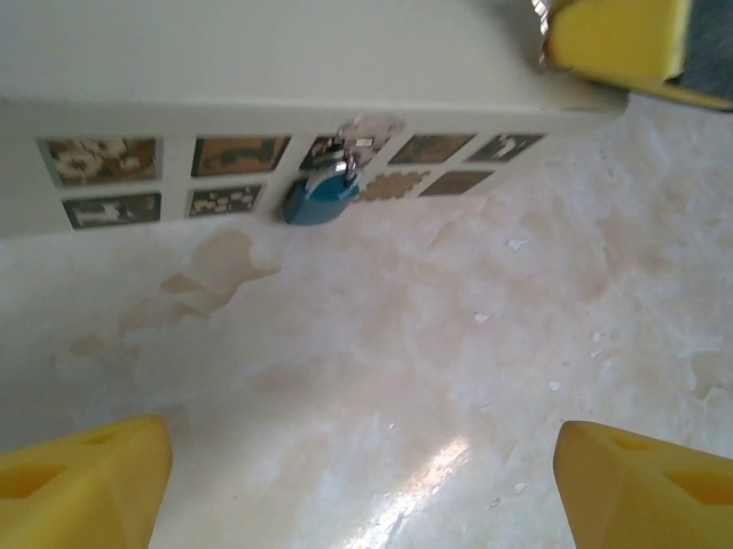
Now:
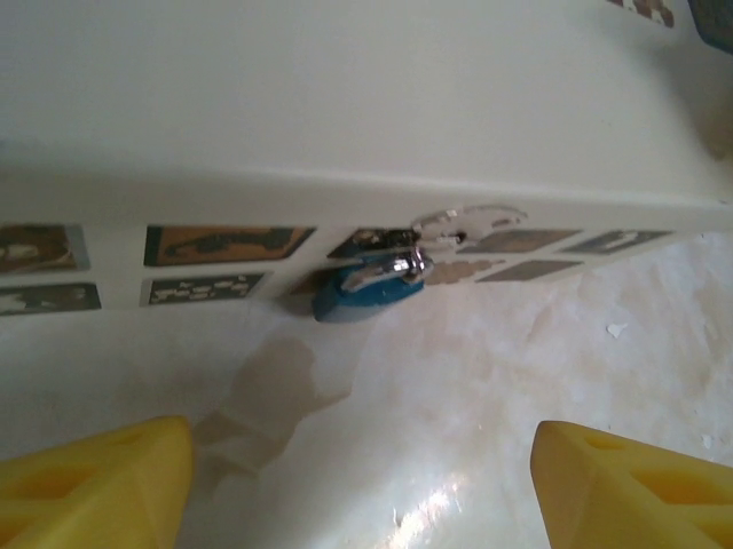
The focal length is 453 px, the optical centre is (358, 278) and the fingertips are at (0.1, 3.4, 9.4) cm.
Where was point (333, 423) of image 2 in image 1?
[266, 289]
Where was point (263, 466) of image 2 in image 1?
[213, 311]
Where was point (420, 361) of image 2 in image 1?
[338, 253]
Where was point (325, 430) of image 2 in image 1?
[260, 293]
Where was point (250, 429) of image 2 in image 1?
[203, 286]
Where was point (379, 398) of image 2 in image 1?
[303, 275]
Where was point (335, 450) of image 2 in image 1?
[267, 307]
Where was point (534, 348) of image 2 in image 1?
[437, 251]
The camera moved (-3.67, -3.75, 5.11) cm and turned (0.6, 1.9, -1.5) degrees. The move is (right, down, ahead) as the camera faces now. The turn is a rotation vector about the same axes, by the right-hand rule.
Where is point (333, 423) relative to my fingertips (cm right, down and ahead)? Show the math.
In image 1: (266, 289)
Lens distortion: small
With the camera's turn undone = (266, 289) rotated by (-0.6, -1.9, 1.5) degrees = (250, 291)
Parallax in y = 291 - 423 = -132 px
Pixels from centre = 291 - 278 = 13 px
Depth = (focal length · move down - pixels from centre · move ahead) / parallax = (453 · (-3.75) - 13 · 5.11) / (-132) = (-1698.75 - 66.43) / (-132) = -1765.18 / (-132) = 13.4 cm
Right of the camera = (x - centre x) · depth / focal length = (333 - 358) · 13.4 / 453 = -0.7 cm
Down from the camera = (y - centre y) · depth / focal length = (423 - 278) · 13.4 / 453 = 4.3 cm
From the fingertips = (right, down, depth) - fingertips = (-0.7, 4.3, 13.4) - (0.1, 3.4, 9.4) = (-0.8, 0.9, 4.0) cm
Would closing now pinch that exact spot? no
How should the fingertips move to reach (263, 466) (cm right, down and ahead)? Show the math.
In image 1: (213, 311)
Lens distortion: small
With the camera's turn undone = (213, 311) rotated by (-0.6, -1.9, 1.5) degrees = (195, 312)
Parallax in y = 312 - 466 = -154 px
Pixels from centre = 312 - 278 = 34 px
Depth = (focal length · move down - pixels from centre · move ahead) / parallax = (453 · (-3.75) - 34 · 5.11) / (-154) = (-1698.75 - 173.74) / (-154) = -1872.49 / (-154) = 12.2 cm
Right of the camera = (x - centre x) · depth / focal length = (263 - 358) · 12.2 / 453 = -2.6 cm
Down from the camera = (y - centre y) · depth / focal length = (466 - 278) · 12.2 / 453 = 5.1 cm
From the fingertips = (right, down, depth) - fingertips = (-2.6, 5.1, 12.2) - (0.1, 3.4, 9.4) = (-2.7, 1.7, 2.8) cm
Would closing now pinch that exact spot? no
